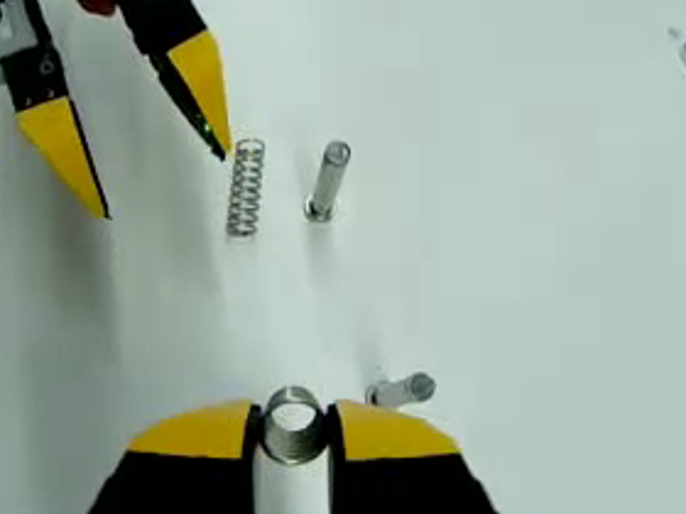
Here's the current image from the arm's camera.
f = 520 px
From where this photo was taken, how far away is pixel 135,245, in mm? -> 246 millimeters
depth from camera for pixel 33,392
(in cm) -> 21.1 centimeters
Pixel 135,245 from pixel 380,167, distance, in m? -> 0.139 meters
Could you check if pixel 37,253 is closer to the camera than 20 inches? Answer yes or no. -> yes
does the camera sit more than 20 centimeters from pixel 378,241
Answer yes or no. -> yes
